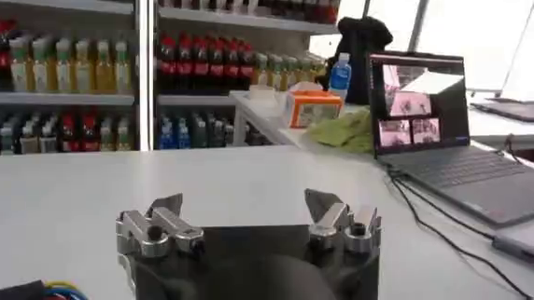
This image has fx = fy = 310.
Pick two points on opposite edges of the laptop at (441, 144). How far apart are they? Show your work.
Physical span: about 41.2 cm
Endpoints: (382, 51), (494, 225)
Apparent span = sqrt((494 - 382)^2 + (225 - 51)^2) = 207 px
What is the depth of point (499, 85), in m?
2.807
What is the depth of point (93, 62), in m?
1.232
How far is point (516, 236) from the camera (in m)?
0.451
